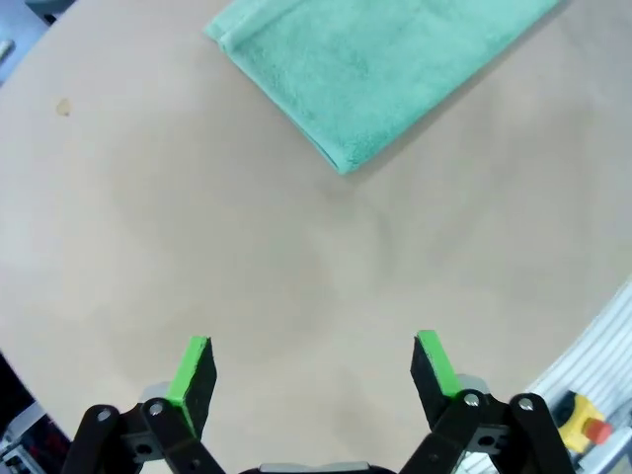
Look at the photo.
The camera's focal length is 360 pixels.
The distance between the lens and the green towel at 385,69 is 10 inches.
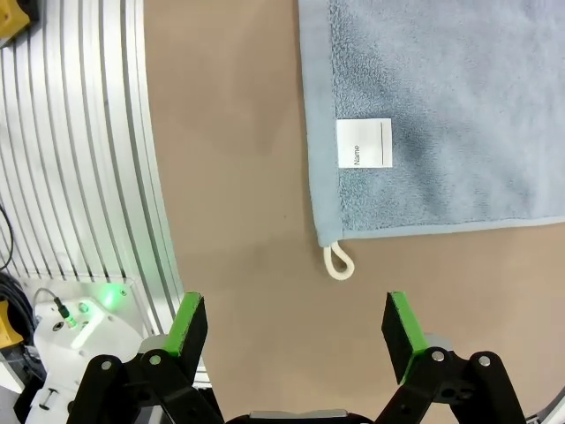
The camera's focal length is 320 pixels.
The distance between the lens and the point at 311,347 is 11 inches.
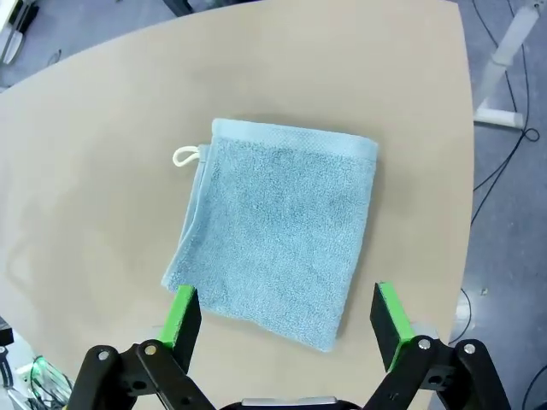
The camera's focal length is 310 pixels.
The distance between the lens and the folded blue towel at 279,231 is 11 inches.
